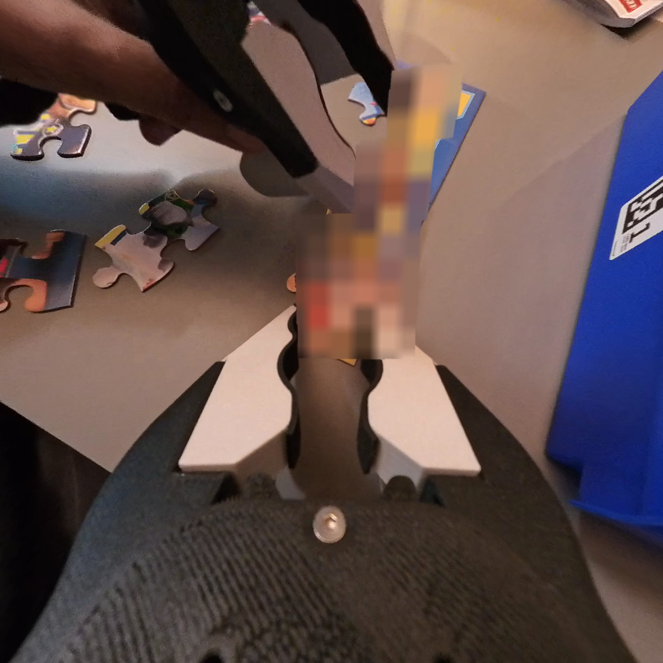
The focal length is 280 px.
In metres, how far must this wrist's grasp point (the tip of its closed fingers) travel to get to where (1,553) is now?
0.23

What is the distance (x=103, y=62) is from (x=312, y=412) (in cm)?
15.2

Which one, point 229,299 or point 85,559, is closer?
point 85,559

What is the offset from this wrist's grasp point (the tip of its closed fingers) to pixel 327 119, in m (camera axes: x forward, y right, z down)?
(-0.044, -0.001, -0.068)

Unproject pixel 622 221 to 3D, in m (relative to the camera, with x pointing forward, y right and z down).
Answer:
(0.157, 0.164, -0.062)

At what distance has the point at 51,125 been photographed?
0.19m

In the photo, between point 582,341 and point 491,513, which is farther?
point 582,341

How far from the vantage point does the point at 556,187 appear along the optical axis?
0.612 feet

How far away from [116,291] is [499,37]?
0.35 m

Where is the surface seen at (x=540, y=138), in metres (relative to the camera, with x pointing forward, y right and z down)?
(0.199, 0.150, -0.138)

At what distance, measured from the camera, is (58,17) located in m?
0.09

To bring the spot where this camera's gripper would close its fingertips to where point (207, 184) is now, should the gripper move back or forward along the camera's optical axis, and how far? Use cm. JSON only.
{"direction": "forward", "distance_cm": 2.6}

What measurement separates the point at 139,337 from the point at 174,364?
0.03 m

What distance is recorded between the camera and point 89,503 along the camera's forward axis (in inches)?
7.22

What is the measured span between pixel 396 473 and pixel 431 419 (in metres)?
0.02

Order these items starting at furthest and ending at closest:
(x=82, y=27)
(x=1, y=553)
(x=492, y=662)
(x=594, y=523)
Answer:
(x=1, y=553) > (x=594, y=523) > (x=82, y=27) > (x=492, y=662)

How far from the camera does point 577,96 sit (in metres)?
0.21

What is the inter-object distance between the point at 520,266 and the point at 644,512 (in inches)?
5.04

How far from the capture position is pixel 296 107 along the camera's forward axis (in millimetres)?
96

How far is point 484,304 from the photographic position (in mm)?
161

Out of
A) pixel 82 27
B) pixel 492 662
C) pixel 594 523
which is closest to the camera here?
pixel 492 662

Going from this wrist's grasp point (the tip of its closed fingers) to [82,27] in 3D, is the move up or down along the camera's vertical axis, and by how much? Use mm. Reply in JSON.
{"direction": "up", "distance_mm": 80}

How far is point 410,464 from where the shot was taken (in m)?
0.07

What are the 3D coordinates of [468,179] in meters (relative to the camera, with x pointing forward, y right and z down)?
(0.186, 0.092, -0.102)

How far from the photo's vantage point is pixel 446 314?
159mm

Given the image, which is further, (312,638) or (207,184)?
(207,184)

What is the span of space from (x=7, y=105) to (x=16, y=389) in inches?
5.36
